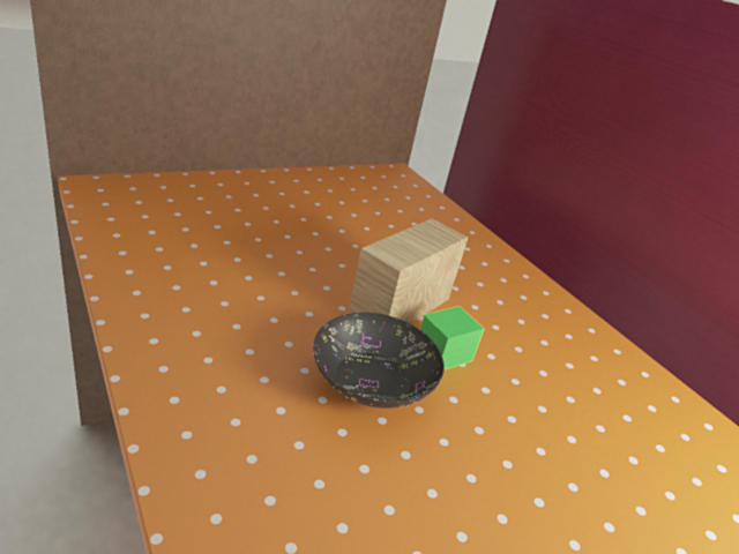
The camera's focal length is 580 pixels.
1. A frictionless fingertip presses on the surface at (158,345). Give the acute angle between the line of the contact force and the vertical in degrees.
0 deg
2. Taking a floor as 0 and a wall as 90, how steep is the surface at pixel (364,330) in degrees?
50 deg
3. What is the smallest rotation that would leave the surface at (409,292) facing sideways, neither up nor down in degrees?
0 deg
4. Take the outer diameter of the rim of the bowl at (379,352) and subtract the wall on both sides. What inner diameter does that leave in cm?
16.8 cm
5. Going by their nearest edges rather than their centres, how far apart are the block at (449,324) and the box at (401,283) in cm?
3.9 cm
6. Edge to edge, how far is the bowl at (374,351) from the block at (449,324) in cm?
1.1 cm
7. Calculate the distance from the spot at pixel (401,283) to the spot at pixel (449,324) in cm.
8.9 cm
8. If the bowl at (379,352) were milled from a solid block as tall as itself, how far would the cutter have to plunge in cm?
4.3 cm
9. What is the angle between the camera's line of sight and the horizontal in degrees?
32 deg
